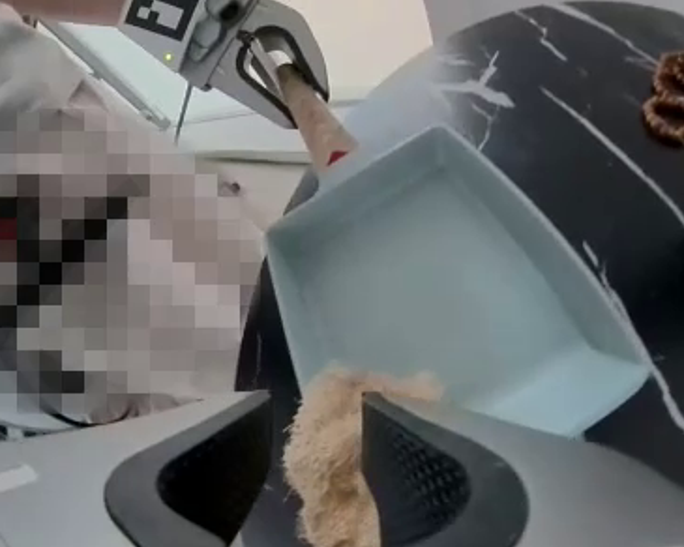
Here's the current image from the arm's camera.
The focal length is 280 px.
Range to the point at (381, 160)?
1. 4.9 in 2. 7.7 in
2
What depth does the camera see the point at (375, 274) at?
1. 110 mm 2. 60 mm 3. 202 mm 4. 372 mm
3
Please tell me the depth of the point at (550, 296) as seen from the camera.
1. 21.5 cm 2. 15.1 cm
2
